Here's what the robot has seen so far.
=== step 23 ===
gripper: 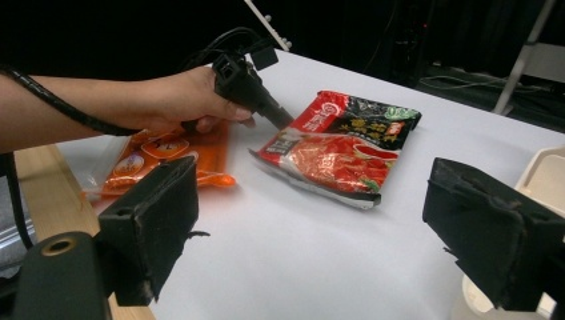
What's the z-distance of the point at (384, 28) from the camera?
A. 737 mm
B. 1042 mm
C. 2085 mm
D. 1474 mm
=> D
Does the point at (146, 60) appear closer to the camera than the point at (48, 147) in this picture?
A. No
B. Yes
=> A
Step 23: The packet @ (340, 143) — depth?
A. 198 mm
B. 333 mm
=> B
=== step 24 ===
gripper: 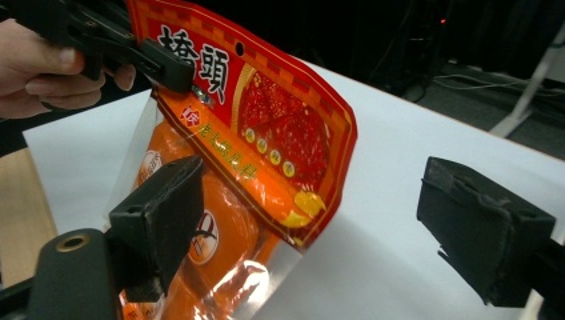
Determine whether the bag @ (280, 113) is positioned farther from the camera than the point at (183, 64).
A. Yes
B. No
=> B
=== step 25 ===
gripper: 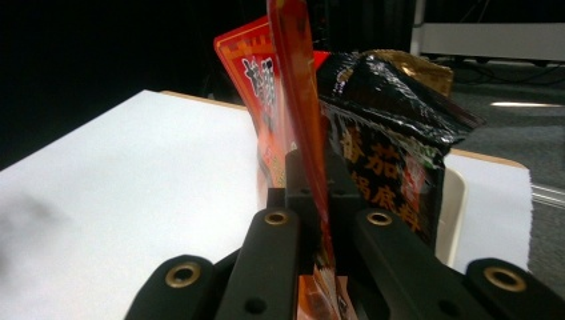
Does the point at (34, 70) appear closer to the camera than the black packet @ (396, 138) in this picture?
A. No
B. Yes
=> A
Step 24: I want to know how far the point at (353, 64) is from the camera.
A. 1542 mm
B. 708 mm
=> A
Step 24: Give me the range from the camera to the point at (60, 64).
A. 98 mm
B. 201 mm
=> B
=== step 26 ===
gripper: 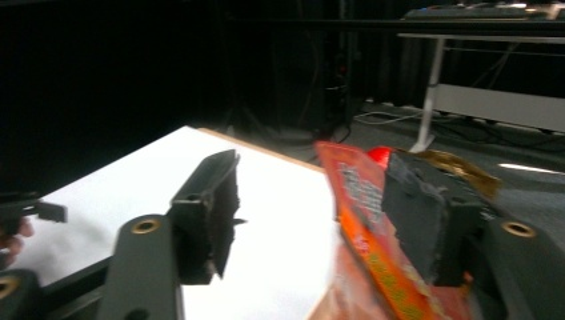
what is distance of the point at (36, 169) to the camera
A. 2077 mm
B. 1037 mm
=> B
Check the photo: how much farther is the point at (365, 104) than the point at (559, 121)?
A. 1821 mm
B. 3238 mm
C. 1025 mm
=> C
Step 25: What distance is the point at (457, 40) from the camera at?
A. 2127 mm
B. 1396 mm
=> B
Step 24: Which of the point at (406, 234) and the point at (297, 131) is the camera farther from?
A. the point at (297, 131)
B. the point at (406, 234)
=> B
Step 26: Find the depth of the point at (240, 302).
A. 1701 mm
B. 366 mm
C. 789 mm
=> B
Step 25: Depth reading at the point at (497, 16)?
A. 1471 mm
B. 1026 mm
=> A
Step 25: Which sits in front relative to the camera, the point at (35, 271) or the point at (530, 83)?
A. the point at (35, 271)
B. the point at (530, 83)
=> A
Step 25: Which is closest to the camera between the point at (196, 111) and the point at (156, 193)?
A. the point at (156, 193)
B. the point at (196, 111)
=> A
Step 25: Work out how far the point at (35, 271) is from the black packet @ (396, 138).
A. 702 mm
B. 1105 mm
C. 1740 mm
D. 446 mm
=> D
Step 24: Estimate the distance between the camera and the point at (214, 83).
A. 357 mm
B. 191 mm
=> B
